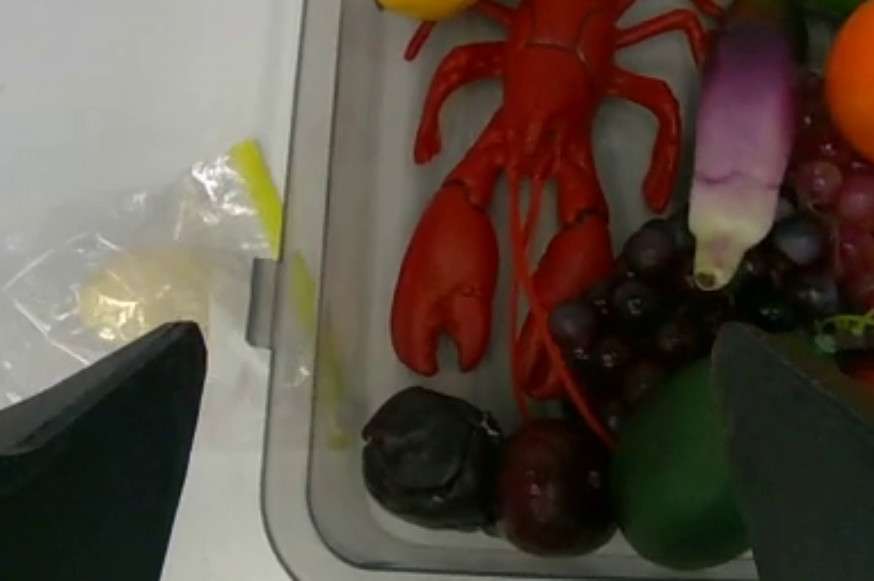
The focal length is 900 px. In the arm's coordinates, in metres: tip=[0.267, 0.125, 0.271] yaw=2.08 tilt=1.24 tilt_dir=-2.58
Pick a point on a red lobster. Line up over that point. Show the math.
Red lobster: at (554, 62)
Spot straight below the gripper: (540, 472)
Offset right in the image ≈ 0.011 m
Offset up in the image ≈ 0.178 m
Image right, in the arm's axes = (cos(yaw), sin(yaw)) = (cos(2.08), sin(2.08)) = (-0.487, 0.873)
Image up, in the arm's axes = (-sin(yaw), cos(yaw)) = (-0.873, -0.487)
Move = offset right × image right + offset up × image up = 0.011 × (-0.487, 0.873) + 0.178 × (-0.873, -0.487) = (-0.161, -0.077) m
Target = tip + move = (0.267, 0.125) + (-0.161, -0.077) = (0.106, 0.048) m
Distance to move = √((-0.161)² + (-0.077)²) = 0.178 m
Lined up before the move (within 0.02 m)? 0.178 ≥ 0.02, so no
